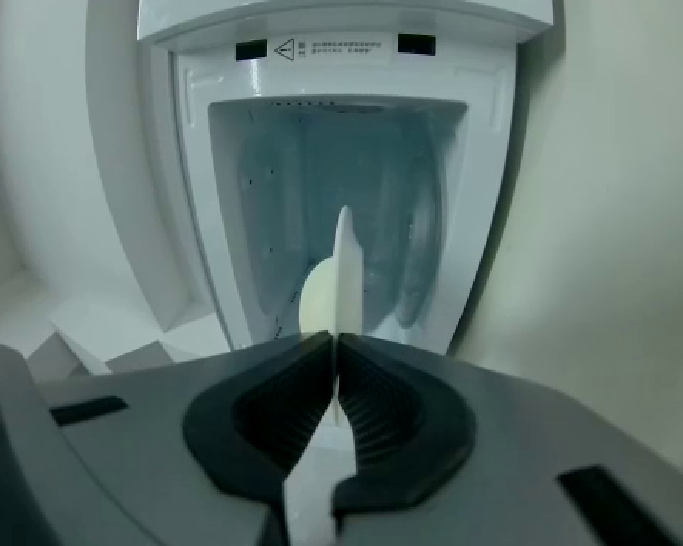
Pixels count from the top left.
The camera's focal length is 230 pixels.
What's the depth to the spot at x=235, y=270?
In camera coordinates, the spot at x=235, y=270 has a depth of 20.6cm.
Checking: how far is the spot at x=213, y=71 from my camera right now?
From the viewpoint of this photo, the spot at x=213, y=71 is 10.7cm away.
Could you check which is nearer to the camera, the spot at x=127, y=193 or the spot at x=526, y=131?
The spot at x=127, y=193 and the spot at x=526, y=131 differ in depth, and the closer of them is the spot at x=526, y=131.
